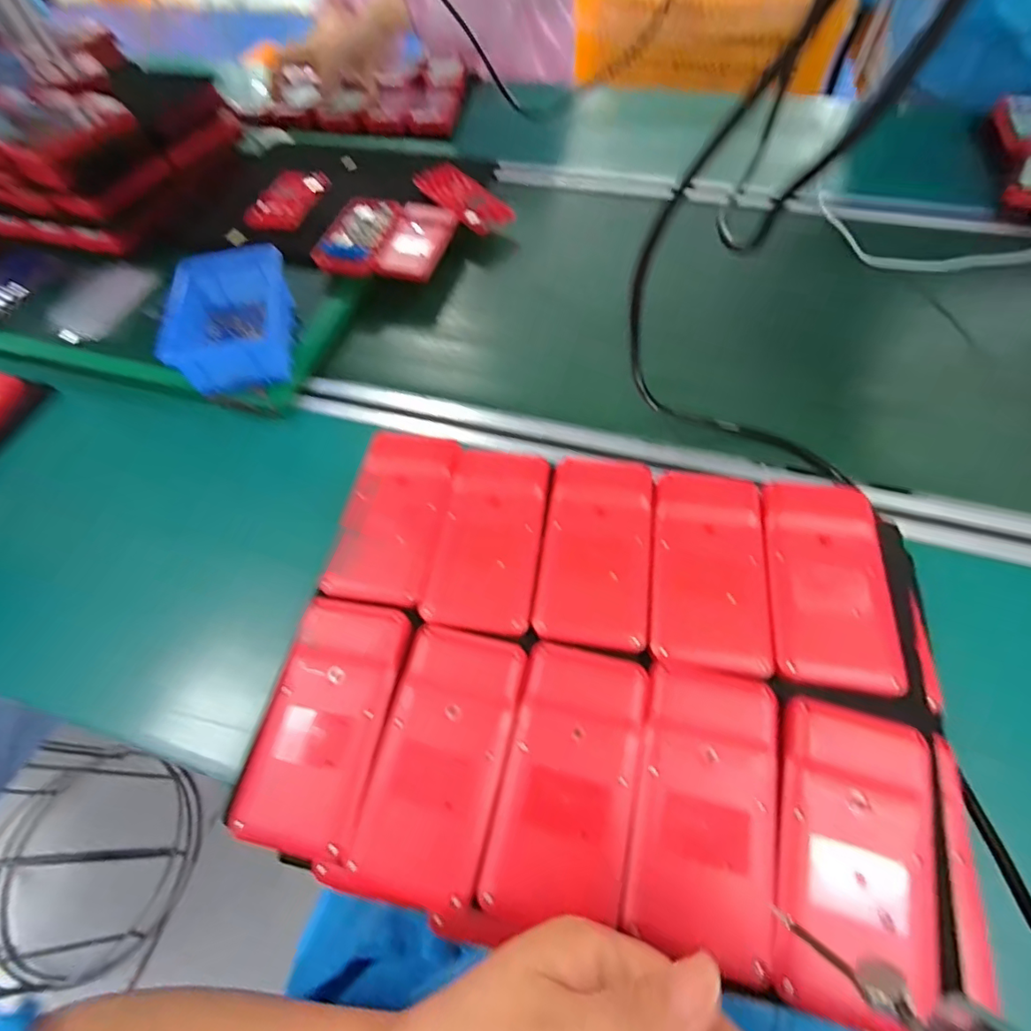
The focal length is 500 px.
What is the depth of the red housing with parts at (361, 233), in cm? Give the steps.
Edge pixels: (371, 198), (337, 276)
Real size ≈ 9.5 cm
Size in the image = √((371 − 337)² + (276 − 198)²) = 85 px
Distance = focal length × real size ÷ size in the image = 500 × 9.5 ÷ 85 = 55.9 cm
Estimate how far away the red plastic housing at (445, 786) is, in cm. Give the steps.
Edge pixels: (466, 632), (399, 904)
Real size ≈ 14.2 cm
Size in the image = √((466 − 399)² + (904 − 632)²) = 280 px
Distance = focal length × real size ÷ size in the image = 500 × 14.2 ÷ 280 = 25.4 cm
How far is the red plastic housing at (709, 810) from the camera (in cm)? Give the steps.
Edge pixels: (742, 679), (727, 979)
Real size ≈ 14.0 cm
Size in the image = √((742 − 727)² + (979 − 679)²) = 300 px
Distance = focal length × real size ÷ size in the image = 500 × 14.0 ÷ 300 = 23.3 cm
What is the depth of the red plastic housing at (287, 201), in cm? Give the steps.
Edge pixels: (314, 171), (260, 231)
Real size ≈ 10.2 cm
Size in the image = √((314 − 260)² + (231 − 171)²) = 81 px
Distance = focal length × real size ÷ size in the image = 500 × 10.2 ÷ 81 = 63.0 cm
